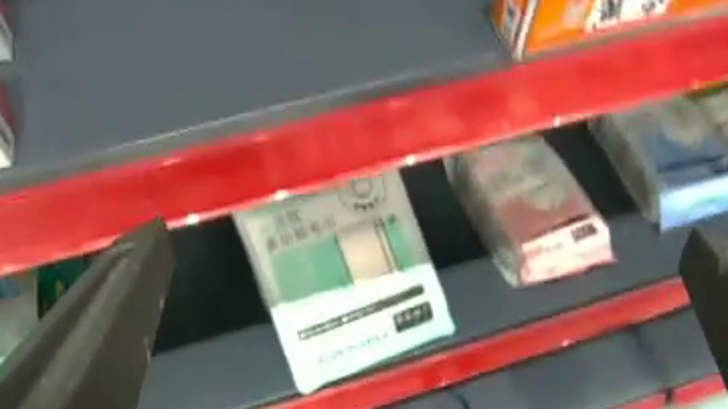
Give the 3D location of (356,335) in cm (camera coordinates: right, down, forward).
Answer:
(-0.7, 13.1, 65.9)

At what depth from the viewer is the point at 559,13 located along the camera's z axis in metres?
0.338

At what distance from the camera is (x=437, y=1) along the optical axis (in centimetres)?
38.6

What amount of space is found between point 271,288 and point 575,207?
13.95 inches

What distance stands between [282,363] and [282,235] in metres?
0.139

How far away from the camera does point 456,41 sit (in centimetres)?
36.5

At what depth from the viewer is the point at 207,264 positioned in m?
0.761

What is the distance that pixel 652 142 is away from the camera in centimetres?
80.5

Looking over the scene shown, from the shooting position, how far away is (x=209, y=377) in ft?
2.268

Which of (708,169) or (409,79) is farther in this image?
(708,169)

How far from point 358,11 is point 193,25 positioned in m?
0.091

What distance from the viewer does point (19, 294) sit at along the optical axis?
1.752 ft

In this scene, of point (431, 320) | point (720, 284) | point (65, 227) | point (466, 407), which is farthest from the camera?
point (466, 407)

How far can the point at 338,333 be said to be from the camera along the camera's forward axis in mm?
655

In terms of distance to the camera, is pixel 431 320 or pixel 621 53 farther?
pixel 431 320

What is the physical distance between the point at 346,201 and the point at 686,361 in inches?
30.11

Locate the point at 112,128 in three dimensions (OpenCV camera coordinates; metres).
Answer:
(-0.121, -0.036, 0.330)

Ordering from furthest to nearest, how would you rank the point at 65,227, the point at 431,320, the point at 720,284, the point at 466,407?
the point at 466,407 > the point at 431,320 > the point at 65,227 > the point at 720,284

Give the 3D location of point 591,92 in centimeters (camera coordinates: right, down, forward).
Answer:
(12.5, -6.0, 36.9)

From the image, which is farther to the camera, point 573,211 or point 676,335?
point 676,335

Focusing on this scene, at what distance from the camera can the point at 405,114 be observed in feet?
1.132

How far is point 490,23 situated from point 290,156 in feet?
0.437

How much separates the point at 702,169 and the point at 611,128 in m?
0.117
